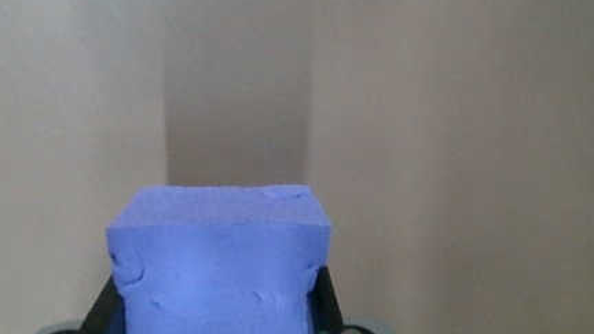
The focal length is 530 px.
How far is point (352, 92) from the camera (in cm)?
24.9
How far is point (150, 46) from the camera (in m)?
0.23
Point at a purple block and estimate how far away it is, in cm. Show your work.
Position in the image: (215, 264)
Edges: (125, 304), (307, 304)
Span in the image = 307 - 125 = 182 px
Real span: about 4.7 cm
Depth = focal length * real span / span in the image = 530 * 4.7 / 182 = 13.7 cm
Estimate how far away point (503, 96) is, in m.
0.26
